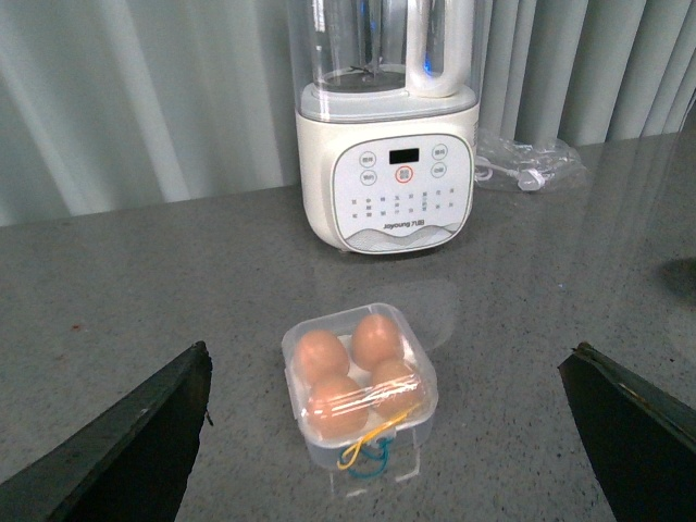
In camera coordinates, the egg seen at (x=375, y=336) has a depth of 0.328 meters.
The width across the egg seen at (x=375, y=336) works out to 0.037 meters.
